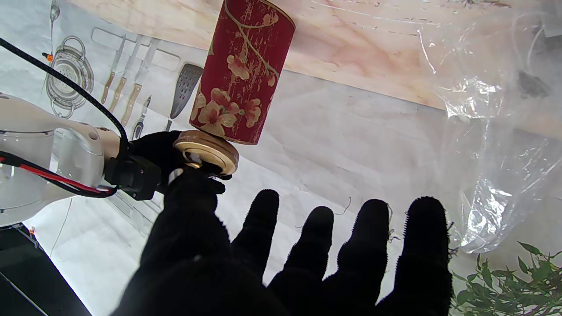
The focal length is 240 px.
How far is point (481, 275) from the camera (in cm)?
39.4
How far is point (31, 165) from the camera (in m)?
0.198
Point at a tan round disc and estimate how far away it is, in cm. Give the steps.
Location: (217, 152)
Edge pixels: (181, 133), (237, 165)
Apparent size = sqrt((237 - 181)^2 + (165 - 133)^2) = 64 px
Actual size ≈ 8.0 cm
Distance = focal length * actual size / apparent size = 240 * 8.0 / 64 = 30.0 cm
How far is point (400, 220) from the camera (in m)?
0.454
